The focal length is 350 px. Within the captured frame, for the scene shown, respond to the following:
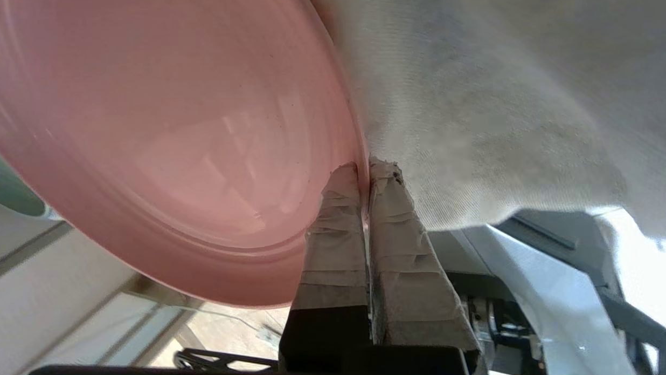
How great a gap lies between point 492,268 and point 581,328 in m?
0.137

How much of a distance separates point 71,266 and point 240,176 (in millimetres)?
1745

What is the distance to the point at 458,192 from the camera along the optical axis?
0.478 feet

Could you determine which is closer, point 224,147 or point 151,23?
point 151,23

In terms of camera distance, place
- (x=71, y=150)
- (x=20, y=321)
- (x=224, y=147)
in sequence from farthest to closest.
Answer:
(x=20, y=321)
(x=71, y=150)
(x=224, y=147)

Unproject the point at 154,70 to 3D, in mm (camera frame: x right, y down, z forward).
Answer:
(-85, -56, 165)

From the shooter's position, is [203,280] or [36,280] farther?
[36,280]

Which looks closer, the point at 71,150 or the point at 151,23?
the point at 151,23

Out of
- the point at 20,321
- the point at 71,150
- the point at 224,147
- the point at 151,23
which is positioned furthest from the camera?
the point at 20,321

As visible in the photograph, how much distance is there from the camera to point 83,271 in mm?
1539

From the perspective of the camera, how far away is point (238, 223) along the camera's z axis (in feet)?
0.673

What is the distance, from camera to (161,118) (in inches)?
7.22

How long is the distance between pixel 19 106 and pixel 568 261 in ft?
1.658

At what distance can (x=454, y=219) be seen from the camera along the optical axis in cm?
15.6

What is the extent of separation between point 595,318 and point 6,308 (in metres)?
1.838

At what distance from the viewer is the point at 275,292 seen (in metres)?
0.193

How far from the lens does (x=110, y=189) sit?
0.725 ft

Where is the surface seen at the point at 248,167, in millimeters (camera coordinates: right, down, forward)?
(-43, -10, 178)

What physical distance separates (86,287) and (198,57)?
1822mm

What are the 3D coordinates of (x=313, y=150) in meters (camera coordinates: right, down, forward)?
(-0.008, -0.016, 0.147)

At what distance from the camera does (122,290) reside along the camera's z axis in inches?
64.64

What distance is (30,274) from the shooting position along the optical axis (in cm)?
137.6

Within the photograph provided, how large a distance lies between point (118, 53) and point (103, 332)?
64.90 inches
